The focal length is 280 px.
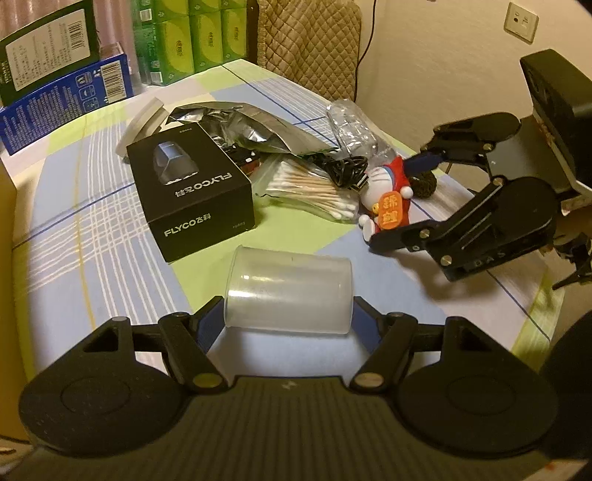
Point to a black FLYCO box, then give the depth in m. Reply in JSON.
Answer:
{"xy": [192, 196], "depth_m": 0.181}

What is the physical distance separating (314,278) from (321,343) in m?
0.046

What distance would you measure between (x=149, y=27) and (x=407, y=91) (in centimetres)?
74.5

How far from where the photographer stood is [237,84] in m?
0.433

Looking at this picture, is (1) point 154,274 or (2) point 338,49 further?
(2) point 338,49

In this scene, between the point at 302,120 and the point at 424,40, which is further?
the point at 424,40

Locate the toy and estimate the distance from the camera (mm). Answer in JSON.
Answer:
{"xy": [389, 207], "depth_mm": 200}

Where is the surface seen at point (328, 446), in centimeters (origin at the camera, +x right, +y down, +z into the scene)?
(0.7, 4.0, 4.0)

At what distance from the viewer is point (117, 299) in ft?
0.565

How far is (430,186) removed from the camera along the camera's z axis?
25.2 centimetres

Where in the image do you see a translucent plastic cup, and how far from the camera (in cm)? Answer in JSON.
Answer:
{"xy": [288, 292], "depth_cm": 14.8}

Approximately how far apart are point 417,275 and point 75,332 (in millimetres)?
268

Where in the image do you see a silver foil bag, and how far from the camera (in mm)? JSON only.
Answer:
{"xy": [240, 126], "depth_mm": 256}

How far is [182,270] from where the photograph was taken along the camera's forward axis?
19.4 centimetres

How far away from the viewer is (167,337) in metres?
0.079

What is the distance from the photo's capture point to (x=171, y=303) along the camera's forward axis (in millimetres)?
175

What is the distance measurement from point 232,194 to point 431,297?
16.8 centimetres

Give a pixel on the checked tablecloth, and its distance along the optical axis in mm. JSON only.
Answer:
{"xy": [92, 229], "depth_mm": 211}

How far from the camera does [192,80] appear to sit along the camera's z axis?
17.61 inches

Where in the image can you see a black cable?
[344,170]

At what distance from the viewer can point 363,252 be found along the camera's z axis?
0.700ft

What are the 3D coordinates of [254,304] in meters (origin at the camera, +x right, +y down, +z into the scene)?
(-0.019, 0.038, 0.146)

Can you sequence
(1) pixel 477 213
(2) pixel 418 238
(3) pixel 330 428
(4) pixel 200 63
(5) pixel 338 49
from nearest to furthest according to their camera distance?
(3) pixel 330 428, (1) pixel 477 213, (2) pixel 418 238, (4) pixel 200 63, (5) pixel 338 49
